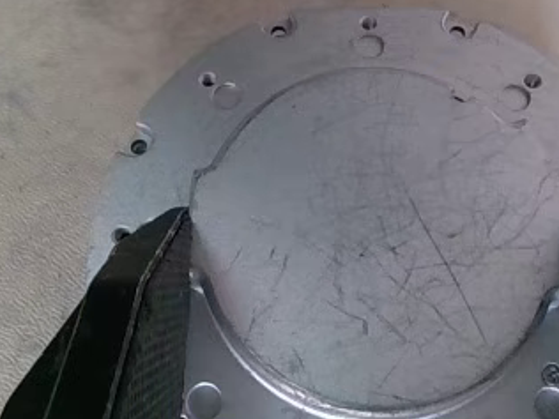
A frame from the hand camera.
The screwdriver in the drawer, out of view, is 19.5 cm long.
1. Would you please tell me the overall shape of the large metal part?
Roughly round, like a disc.
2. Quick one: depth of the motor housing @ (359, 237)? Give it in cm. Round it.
Looks like 10 cm.
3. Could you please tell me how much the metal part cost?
I'm afraid the photo can't show what the metal part cost.
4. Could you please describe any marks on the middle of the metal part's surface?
It has many thin, dark scratches running in different directions.
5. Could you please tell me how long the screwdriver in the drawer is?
The screwdriver in the drawer is 19.5 cm long.
